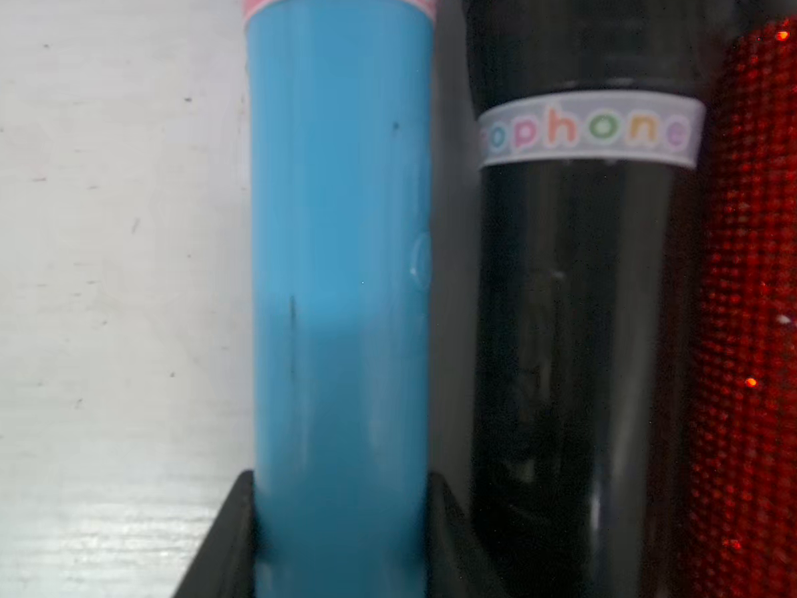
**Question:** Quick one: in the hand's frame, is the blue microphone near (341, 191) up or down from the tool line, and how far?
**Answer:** up by 2.4 in

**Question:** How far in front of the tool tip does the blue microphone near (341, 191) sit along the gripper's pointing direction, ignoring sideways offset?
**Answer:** about 0.4 in

